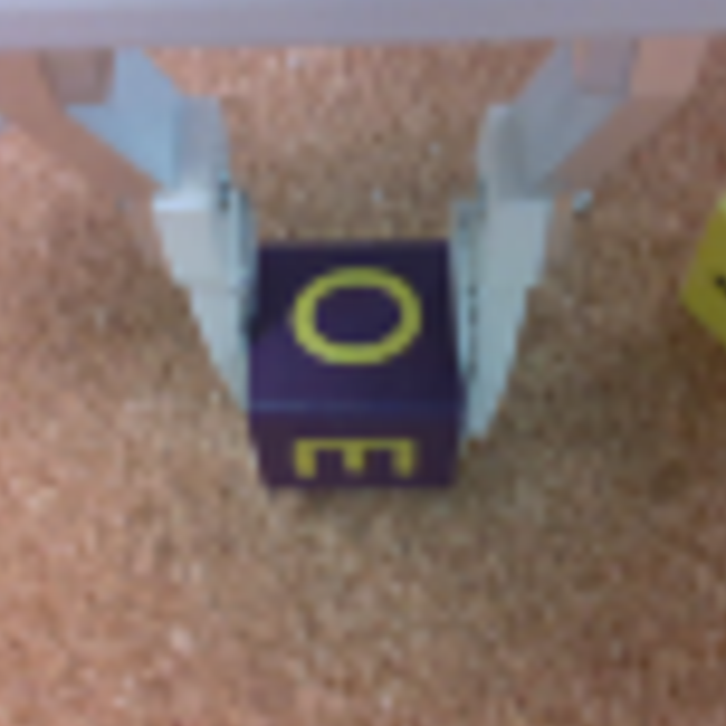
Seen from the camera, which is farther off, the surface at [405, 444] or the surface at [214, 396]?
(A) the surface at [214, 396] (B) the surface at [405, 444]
(A) the surface at [214, 396]
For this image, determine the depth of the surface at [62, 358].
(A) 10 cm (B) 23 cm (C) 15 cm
(B) 23 cm
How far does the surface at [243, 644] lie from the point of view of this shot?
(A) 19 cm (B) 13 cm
(A) 19 cm
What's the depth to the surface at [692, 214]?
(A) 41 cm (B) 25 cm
(B) 25 cm
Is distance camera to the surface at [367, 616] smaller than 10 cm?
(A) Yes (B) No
(B) No
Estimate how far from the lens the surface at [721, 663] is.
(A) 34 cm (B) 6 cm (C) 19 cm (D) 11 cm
(C) 19 cm
